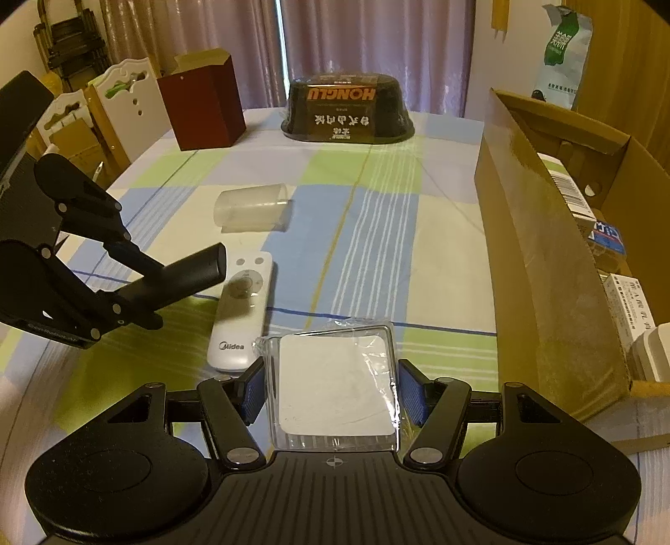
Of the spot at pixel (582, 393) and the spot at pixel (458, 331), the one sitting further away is the spot at pixel (458, 331).
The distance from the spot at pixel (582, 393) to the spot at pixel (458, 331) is 13.8 centimetres.
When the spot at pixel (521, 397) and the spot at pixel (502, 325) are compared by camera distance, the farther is the spot at pixel (502, 325).
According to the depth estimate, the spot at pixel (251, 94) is 127.4 centimetres from the camera.
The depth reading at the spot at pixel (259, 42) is 104.5 centimetres.
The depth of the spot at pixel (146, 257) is 21.1 centimetres.
